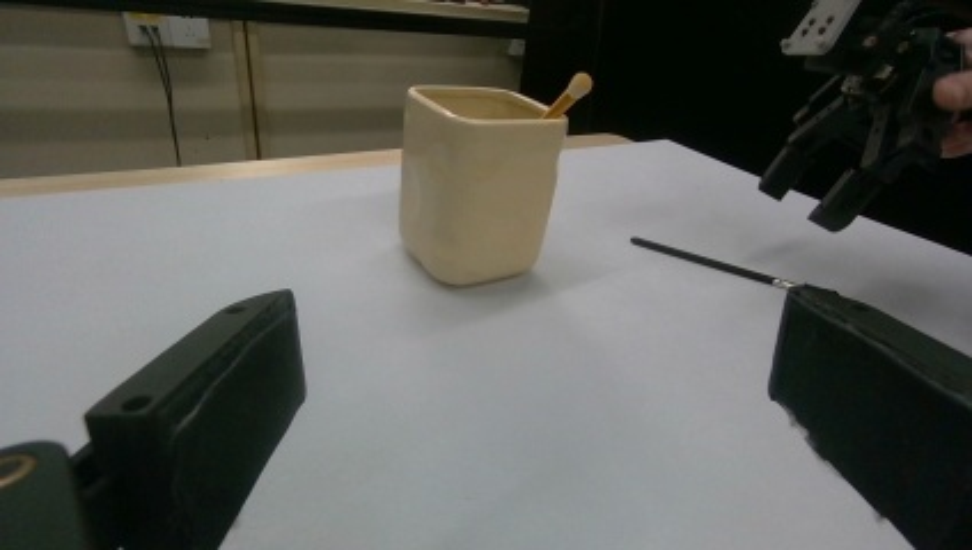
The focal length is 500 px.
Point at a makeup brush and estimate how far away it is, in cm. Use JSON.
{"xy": [578, 88], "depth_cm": 28.6}
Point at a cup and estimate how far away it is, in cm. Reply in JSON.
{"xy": [480, 147], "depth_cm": 26.8}
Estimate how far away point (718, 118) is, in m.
1.194
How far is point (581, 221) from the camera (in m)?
0.441
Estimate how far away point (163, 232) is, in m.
0.333
